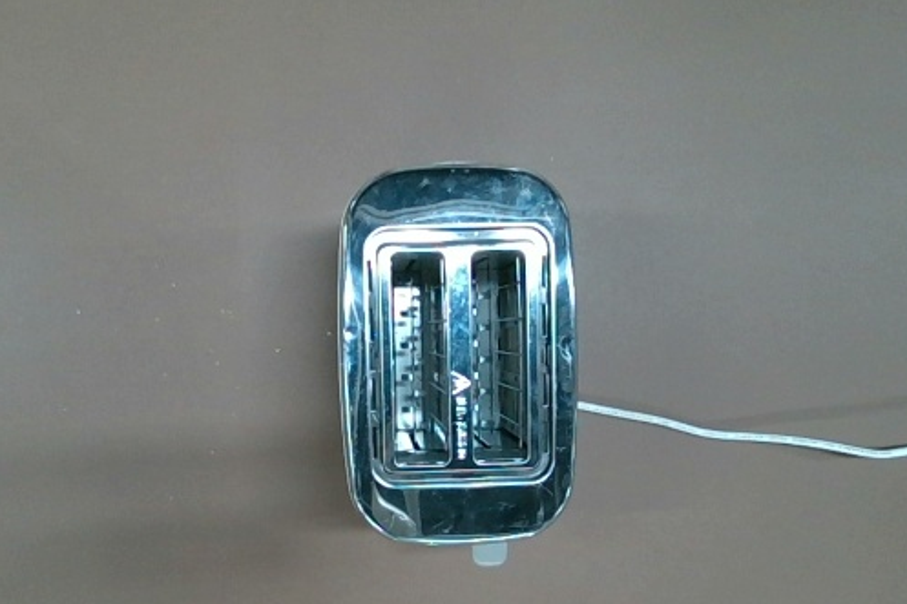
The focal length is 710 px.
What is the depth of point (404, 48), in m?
0.619
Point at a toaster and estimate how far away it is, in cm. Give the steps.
Position in the image: (455, 334)
Edges: (457, 165), (457, 542)
Size in the image = 542 - 165 = 377 px
Physical size ≈ 24.5 cm
Depth = focal length × physical size / size in the image = 710 × 24.5 / 377 = 46.1 cm
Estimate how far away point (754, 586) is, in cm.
65.4
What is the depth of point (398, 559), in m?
0.648
